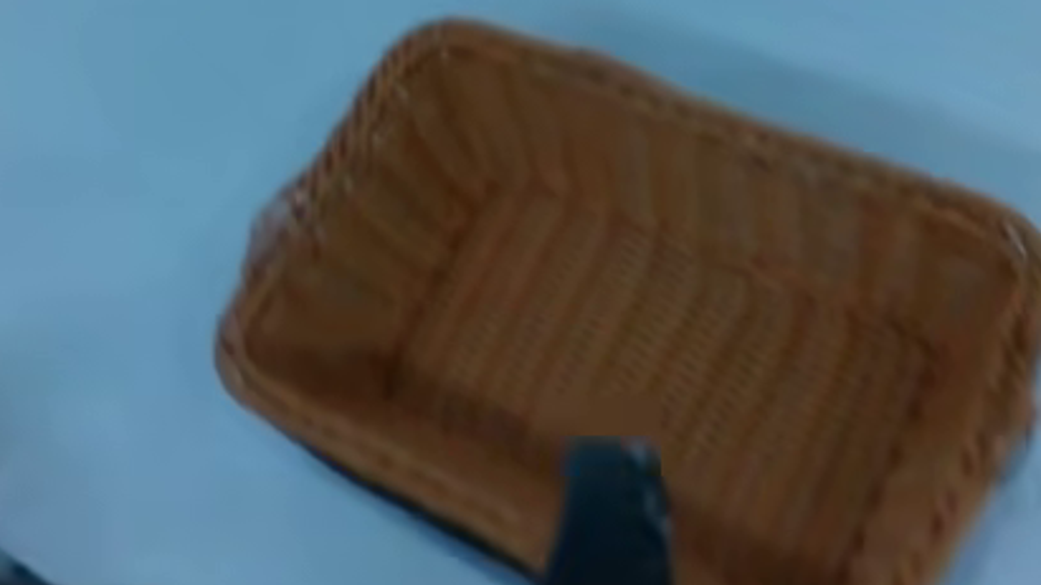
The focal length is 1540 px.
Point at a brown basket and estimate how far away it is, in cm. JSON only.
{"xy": [662, 343], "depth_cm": 71.8}
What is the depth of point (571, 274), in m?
0.74
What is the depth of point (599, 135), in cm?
70.7
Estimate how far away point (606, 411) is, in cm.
71.0
